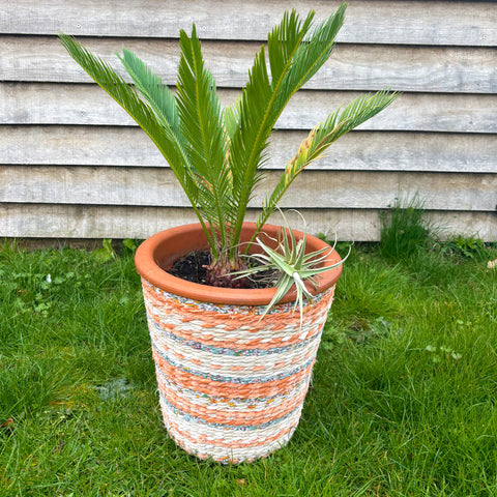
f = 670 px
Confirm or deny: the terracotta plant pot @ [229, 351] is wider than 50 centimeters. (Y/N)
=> N
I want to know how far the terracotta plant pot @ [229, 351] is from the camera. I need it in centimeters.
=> 97.8 centimeters
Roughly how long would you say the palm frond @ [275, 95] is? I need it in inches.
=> 13.3 inches
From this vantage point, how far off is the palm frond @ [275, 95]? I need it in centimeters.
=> 91.7 centimeters
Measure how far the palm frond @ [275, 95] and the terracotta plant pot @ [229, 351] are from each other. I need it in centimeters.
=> 36.8 centimeters
